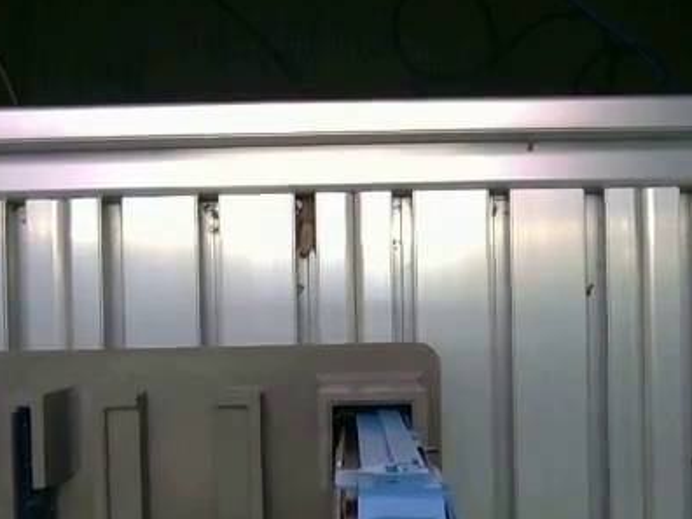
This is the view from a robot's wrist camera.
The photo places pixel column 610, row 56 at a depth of 1138 millimeters.
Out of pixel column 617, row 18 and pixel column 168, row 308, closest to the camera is pixel column 168, row 308.
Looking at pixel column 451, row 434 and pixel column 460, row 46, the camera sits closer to pixel column 451, row 434.
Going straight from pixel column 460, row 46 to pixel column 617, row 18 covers 262 millimeters.
